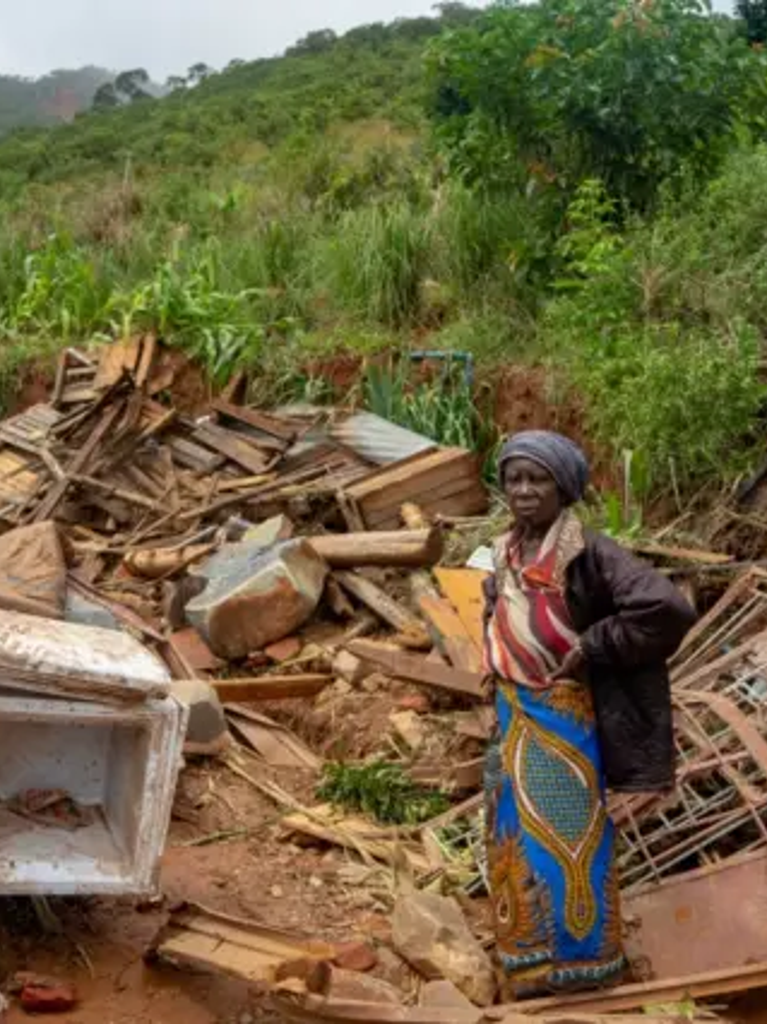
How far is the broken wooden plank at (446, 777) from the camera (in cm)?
598.8
